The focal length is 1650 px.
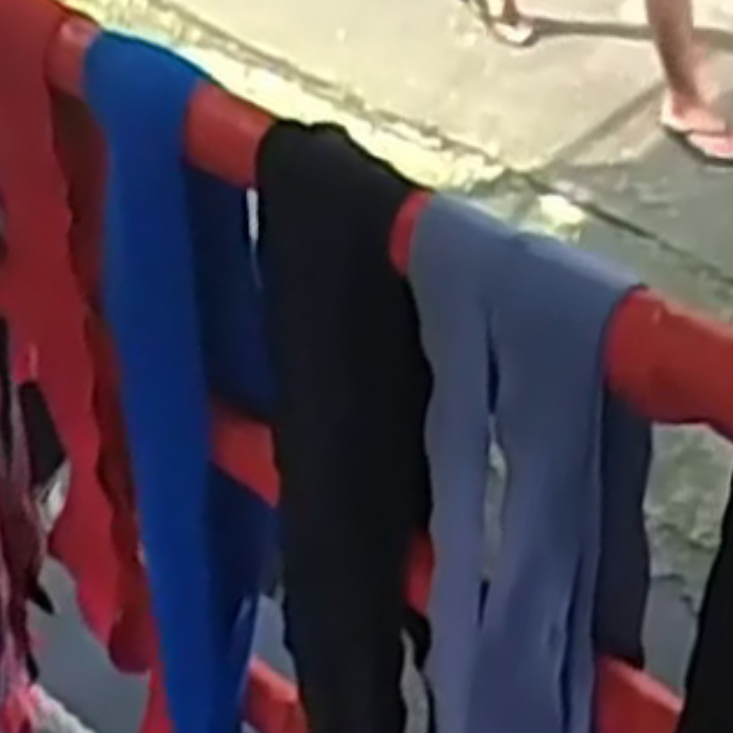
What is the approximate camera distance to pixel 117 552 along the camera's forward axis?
3.719 feet

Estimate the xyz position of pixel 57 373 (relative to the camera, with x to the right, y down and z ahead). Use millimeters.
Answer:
(-193, 5, 1061)

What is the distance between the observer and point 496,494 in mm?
751

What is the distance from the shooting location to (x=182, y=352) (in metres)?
0.925

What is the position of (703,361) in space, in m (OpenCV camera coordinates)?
(0.125, -0.002, 0.605)

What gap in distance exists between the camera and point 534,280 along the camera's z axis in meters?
0.653

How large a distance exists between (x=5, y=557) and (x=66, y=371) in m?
0.301

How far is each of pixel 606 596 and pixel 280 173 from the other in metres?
0.243

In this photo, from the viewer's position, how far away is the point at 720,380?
60.7 centimetres

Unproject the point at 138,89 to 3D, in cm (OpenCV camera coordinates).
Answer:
(-11.4, -13.9, 85.8)

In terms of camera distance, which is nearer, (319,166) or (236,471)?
(319,166)

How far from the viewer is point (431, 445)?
78.7 centimetres

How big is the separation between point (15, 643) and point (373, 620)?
0.517 meters

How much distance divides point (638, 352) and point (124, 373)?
1.422 ft

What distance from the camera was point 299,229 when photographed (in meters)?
0.772

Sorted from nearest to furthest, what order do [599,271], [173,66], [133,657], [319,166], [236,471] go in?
[599,271] < [319,166] < [173,66] < [236,471] < [133,657]

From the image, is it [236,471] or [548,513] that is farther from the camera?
[236,471]

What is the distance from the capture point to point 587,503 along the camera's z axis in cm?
67.7

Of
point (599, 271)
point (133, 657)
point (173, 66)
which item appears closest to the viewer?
point (599, 271)

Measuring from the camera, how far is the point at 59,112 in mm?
917

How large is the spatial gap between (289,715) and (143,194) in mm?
423

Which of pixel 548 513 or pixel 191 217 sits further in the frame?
pixel 191 217

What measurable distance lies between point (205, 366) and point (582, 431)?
33.1cm
